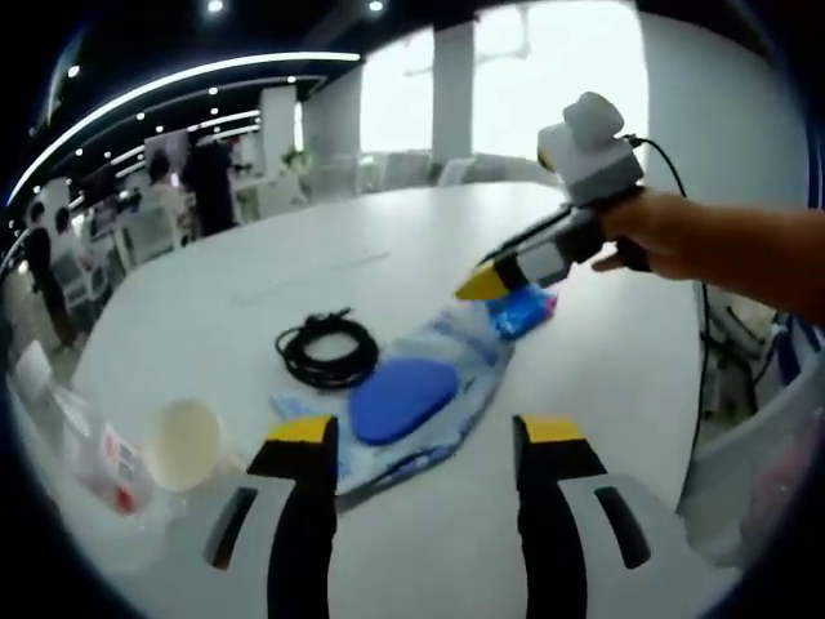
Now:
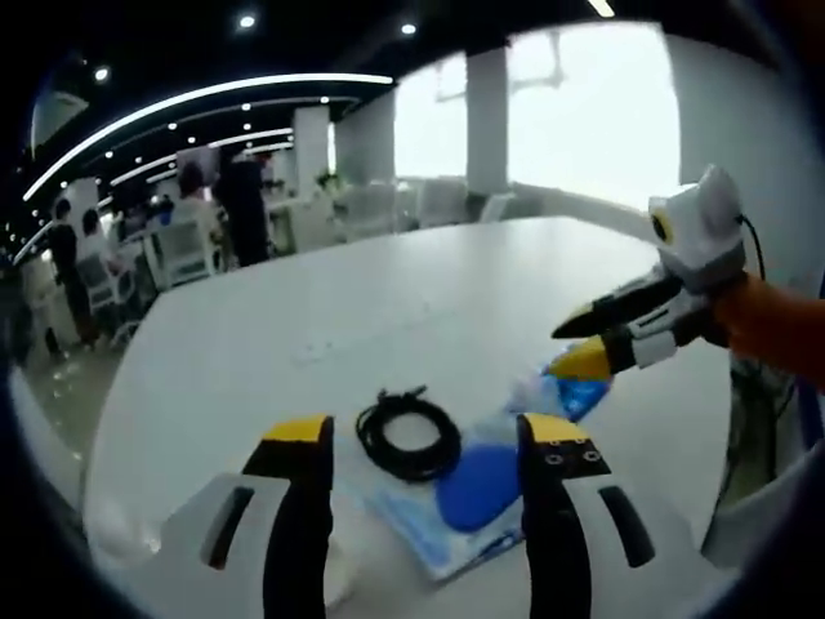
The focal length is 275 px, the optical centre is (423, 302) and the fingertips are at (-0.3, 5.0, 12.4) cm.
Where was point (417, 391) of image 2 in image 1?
[341, 312]
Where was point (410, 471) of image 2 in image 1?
[323, 380]
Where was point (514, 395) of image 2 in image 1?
[441, 314]
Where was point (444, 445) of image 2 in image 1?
[358, 355]
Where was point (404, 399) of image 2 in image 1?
[328, 319]
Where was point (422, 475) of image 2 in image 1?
[334, 383]
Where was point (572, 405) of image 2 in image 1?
[505, 325]
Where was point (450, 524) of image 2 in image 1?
[359, 437]
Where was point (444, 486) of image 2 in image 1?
[356, 399]
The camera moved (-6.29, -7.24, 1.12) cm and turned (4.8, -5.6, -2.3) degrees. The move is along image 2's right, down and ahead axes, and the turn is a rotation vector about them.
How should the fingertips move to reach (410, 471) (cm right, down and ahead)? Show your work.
In image 1: (323, 380)
Lens distortion: too large to triangulate
Depth by eye ≈ 22.5 cm
Right of the camera ≈ -1.3 cm
Down from the camera ≈ 16.0 cm
From the fingertips = (right, down, depth) - fingertips = (-1.3, 16.0, 22.5) - (-0.3, 5.0, 12.4) = (-1.0, 11.0, 10.1) cm
Between the fingers? no
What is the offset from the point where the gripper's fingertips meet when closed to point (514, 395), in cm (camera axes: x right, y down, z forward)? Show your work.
In image 1: (441, 314)
Lens distortion: too large to triangulate
Depth by eye ≈ 33.3 cm
Right of the camera ≈ 12.0 cm
Down from the camera ≈ 12.2 cm
From the fingertips = (right, down, depth) - fingertips = (12.0, 12.2, 33.3) - (-0.3, 5.0, 12.4) = (12.3, 7.2, 20.9) cm
Between the fingers? no
